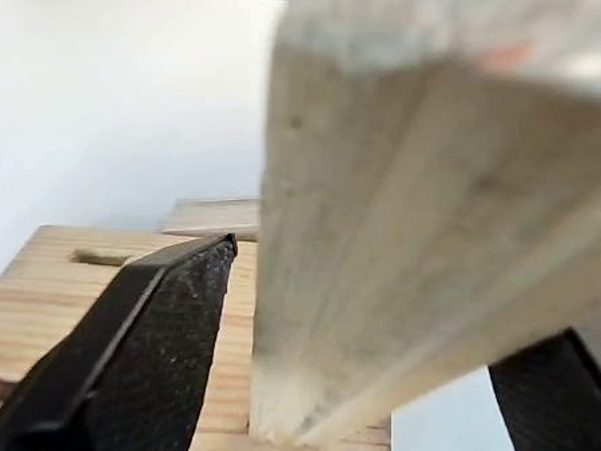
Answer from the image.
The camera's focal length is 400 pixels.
The actual distance between the point at 159,292 and the leg @ 458,178 is close to 0.050 meters.
The 3D distance between the point at 3,298 and the point at 154,282 comes to 0.230 meters.
The direct distance between the point at 23,290 and the point at 366,335 works out to 0.246 meters.
The z-distance from the camera to the leg @ 458,178 is 0.047 meters.
The point at 154,282 has a depth from the camera of 0.070 meters.
Along the depth axis, the point at 102,218 lies beyond the point at 3,298 by 0.079 meters.
The actual distance between the point at 102,218 and the point at 405,12 is close to 0.326 meters.
